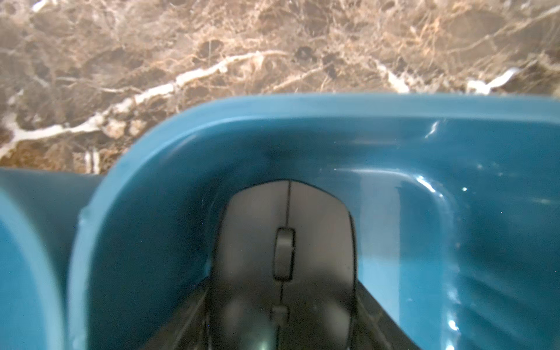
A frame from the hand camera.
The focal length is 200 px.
fingertips to the black mouse at column 283, row 281, full move in tool frame pls
Report lengths in cm.
right by 0.1, up by 1.9, back by 1.2

Relative to the gripper, is the teal bin at column 49, row 224 on the left? Return a boolean.
true

Determine, in the wrist camera frame, whether the TCP must shift up or down to point straight at the teal bin at column 49, row 224.
up

